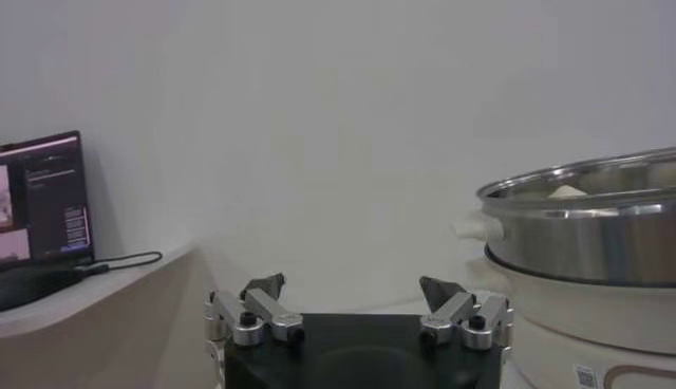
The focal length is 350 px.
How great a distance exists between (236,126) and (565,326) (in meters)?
0.600

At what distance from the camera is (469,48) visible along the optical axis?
2.113ft

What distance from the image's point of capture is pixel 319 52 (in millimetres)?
659

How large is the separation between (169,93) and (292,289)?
453mm

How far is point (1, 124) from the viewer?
2.295 feet

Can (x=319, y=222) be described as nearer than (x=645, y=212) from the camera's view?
No

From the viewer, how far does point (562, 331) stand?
312mm

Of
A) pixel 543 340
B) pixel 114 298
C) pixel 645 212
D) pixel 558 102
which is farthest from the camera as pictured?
pixel 114 298

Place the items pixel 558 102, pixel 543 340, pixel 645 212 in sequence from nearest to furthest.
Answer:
1. pixel 645 212
2. pixel 543 340
3. pixel 558 102

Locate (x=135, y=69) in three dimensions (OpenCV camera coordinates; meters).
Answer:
(-0.403, -0.249, 0.680)

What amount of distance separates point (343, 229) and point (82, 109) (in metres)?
0.575

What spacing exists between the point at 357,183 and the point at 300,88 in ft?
0.695

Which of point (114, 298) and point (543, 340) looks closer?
point (543, 340)

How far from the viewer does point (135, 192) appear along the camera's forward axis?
690 millimetres

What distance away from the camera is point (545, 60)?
0.638 metres

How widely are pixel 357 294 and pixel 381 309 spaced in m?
0.054

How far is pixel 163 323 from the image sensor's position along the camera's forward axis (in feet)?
2.295

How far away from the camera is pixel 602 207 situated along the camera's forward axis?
26.8cm

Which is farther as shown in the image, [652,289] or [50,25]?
[50,25]

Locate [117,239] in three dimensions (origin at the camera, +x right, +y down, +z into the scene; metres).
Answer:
(-0.448, 0.088, 0.695)

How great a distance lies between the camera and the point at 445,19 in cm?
64.4

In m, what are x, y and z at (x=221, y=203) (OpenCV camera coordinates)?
(-0.233, 0.015, 0.682)

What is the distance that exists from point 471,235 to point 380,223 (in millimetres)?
307
